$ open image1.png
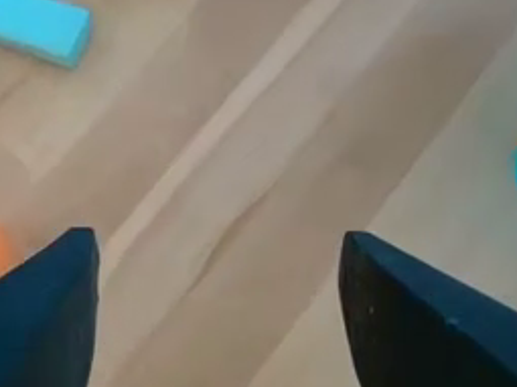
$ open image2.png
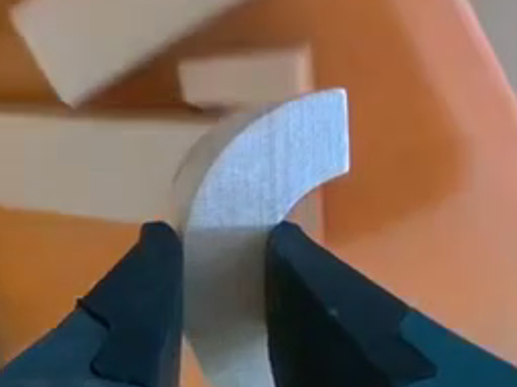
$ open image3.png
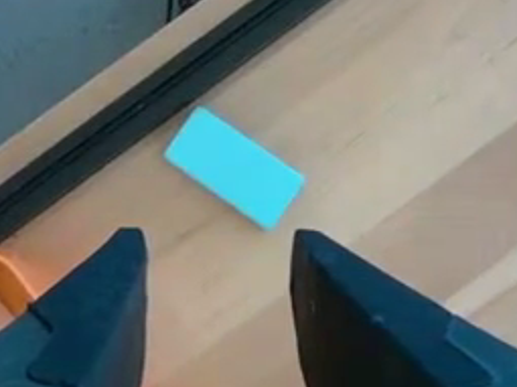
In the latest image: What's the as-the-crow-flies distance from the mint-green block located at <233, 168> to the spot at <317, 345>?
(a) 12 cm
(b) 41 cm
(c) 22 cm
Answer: c
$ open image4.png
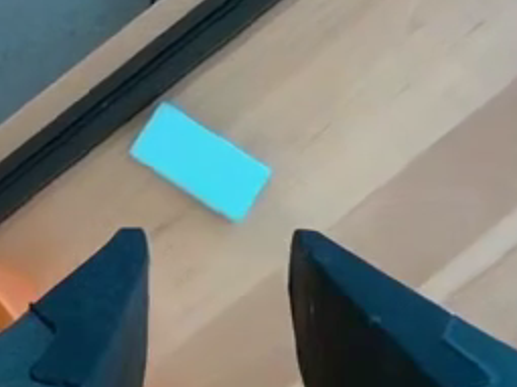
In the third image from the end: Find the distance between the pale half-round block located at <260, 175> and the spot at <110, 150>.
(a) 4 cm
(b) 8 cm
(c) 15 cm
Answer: b
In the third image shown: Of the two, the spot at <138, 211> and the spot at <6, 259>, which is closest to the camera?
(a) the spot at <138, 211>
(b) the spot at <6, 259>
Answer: b
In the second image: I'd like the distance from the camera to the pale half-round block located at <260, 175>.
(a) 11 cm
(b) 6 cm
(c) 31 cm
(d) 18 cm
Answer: a
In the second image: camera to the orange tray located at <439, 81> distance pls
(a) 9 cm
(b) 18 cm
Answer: b
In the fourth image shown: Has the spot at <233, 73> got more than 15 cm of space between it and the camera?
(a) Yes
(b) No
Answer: a
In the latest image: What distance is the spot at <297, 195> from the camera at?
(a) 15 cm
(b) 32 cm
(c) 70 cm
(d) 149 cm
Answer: b
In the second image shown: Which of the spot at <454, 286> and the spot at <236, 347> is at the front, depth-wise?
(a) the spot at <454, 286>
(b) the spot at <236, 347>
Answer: b
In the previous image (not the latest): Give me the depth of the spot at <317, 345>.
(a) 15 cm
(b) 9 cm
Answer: b
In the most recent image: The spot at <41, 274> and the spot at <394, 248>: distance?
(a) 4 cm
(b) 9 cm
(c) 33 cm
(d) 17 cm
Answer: d
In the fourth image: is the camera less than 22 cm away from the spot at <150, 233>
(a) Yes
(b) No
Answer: b
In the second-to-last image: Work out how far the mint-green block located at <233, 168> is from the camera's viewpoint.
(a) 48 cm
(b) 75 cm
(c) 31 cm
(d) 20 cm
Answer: c
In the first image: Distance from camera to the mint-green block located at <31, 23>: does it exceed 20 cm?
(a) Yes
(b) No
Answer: a
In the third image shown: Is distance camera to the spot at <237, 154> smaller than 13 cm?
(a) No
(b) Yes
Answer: a
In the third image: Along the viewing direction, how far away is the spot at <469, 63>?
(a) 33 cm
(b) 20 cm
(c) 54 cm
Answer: a
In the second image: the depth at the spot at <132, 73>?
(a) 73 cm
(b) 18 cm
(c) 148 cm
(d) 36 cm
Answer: b
